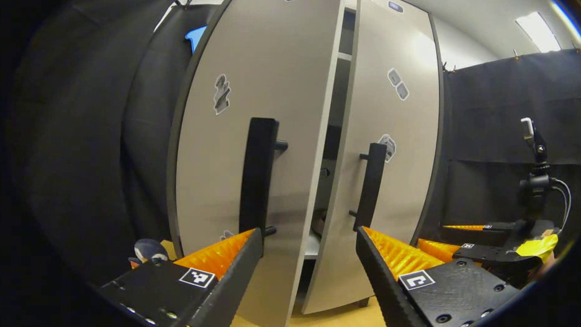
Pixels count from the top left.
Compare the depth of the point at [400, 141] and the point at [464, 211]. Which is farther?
The point at [464, 211].
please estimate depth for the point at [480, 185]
Around 99.0 centimeters.
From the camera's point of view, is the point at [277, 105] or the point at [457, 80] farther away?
The point at [457, 80].
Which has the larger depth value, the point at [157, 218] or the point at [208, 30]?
The point at [157, 218].
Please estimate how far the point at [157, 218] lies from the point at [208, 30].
Around 78.0 centimeters.
